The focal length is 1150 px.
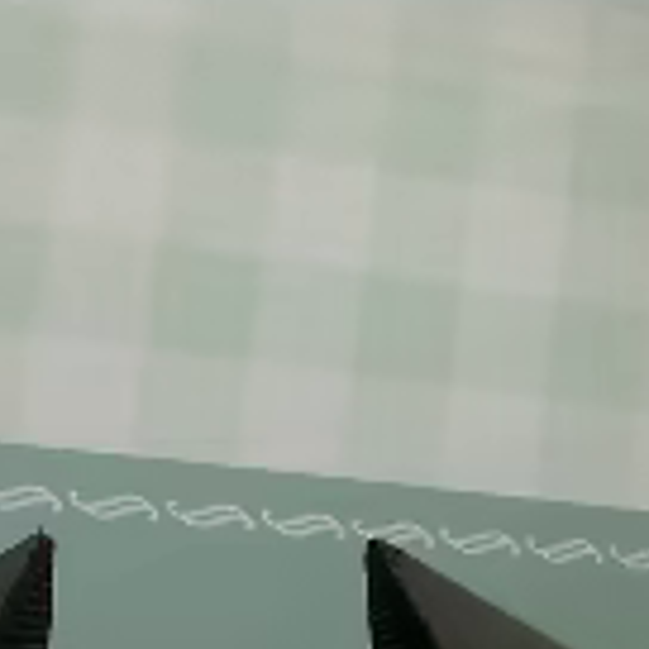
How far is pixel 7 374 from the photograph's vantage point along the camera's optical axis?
1.262 ft

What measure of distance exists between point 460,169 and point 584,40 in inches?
2.92

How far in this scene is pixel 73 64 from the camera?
403 mm

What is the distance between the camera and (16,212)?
39.2 cm

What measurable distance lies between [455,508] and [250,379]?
9.1cm

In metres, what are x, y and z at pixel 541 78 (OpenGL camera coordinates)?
(0.083, 0.094, -0.455)

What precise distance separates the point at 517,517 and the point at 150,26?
224 mm

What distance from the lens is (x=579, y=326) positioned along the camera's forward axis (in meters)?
0.448

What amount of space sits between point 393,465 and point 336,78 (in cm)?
14.4

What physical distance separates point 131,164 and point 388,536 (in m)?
0.163

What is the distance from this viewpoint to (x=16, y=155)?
394 millimetres

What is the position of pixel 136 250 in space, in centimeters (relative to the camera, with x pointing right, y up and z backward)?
(-6.6, 2.6, -40.2)

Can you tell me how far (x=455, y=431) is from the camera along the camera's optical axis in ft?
1.407

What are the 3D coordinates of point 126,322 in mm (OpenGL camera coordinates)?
(-69, 1, -399)

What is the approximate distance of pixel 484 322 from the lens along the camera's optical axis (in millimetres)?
437

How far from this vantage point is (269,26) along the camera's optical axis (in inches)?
16.74

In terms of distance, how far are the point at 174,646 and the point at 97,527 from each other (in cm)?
5.0

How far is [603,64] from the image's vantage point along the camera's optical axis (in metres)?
0.463
